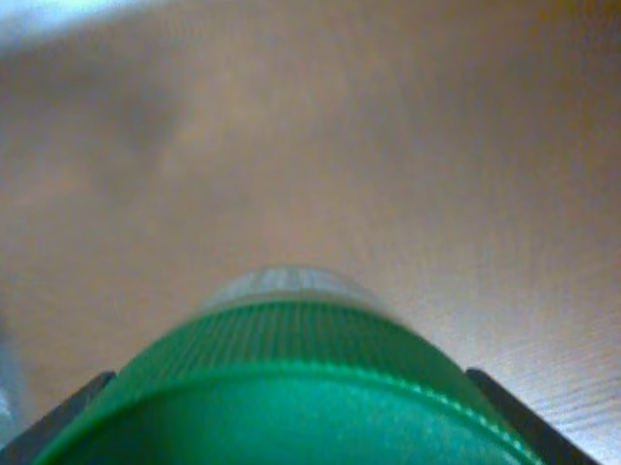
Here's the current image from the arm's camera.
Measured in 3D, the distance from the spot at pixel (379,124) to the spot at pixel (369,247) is 3.4 in.
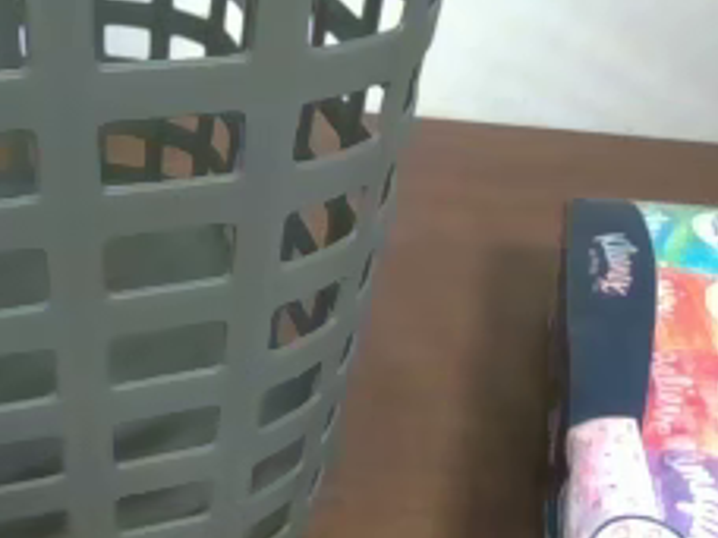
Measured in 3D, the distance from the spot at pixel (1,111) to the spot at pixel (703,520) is 7.9 in.
